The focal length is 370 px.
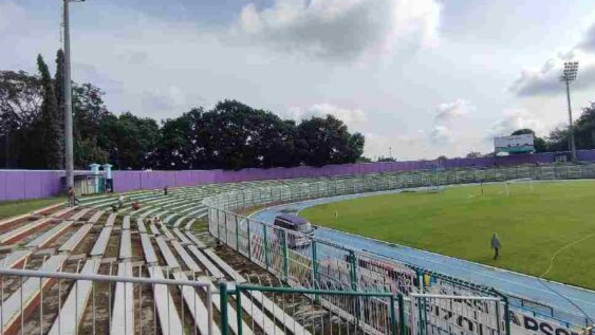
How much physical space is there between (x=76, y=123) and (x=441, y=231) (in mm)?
39702

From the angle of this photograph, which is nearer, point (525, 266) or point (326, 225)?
point (525, 266)

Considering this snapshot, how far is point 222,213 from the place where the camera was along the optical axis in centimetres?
1283

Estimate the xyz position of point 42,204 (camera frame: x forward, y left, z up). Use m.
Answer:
(17.54, 11.73, -1.70)

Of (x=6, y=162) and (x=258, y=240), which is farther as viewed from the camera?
(x=6, y=162)

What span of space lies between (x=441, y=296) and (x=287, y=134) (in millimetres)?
53076

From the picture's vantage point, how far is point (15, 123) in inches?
1467

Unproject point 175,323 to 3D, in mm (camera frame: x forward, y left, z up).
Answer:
(5226, 1671, -2155)

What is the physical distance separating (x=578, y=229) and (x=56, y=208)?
84.6 feet

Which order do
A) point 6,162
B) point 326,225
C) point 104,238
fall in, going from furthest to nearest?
point 6,162 > point 326,225 > point 104,238

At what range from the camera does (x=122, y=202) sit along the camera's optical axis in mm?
21096

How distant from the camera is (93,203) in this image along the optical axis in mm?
21965

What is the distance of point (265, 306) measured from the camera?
6683 mm

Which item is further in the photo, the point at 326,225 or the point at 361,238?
the point at 326,225

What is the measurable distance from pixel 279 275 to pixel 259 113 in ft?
159

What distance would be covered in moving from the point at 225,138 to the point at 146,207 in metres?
29.9

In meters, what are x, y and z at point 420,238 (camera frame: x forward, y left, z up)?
(21.07, -7.02, -4.04)

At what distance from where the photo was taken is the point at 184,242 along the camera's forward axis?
1239 cm

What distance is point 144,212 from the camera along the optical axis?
2116 centimetres

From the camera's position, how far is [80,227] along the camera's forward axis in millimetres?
12869

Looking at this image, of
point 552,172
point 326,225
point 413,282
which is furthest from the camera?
point 552,172

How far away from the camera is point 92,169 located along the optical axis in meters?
27.7

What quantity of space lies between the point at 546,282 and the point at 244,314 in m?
12.6
